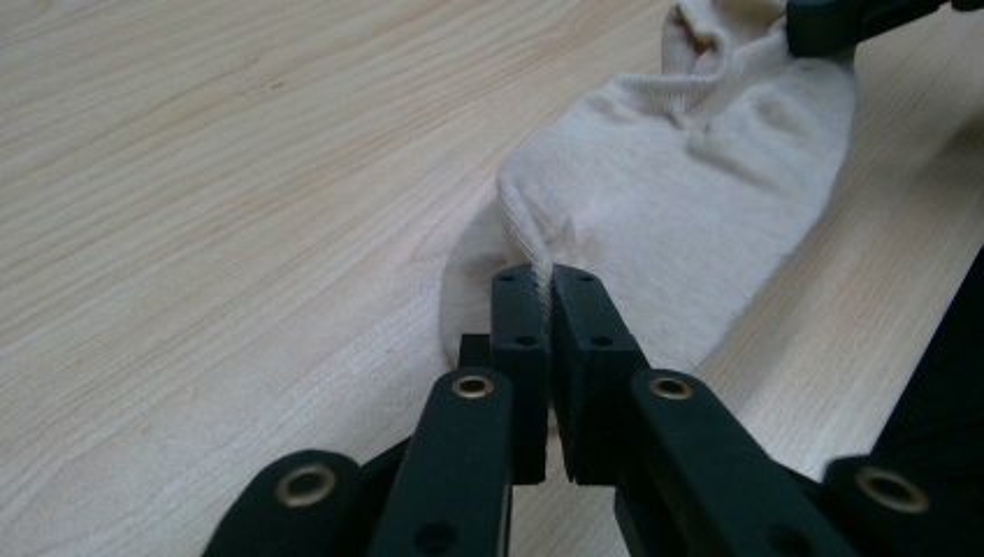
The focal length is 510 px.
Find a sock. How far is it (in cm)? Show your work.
Location: (664, 191)
Edges: (551, 128), (755, 293)
Size in pixels = √((755 - 551)² + (293 - 128)²) = 262 px
True size ≈ 7.5 cm
Depth = focal length × true size / size in pixels = 510 × 7.5 / 262 = 14.6 cm
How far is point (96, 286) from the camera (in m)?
0.156
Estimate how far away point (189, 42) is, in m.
0.224
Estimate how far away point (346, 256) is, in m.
0.170
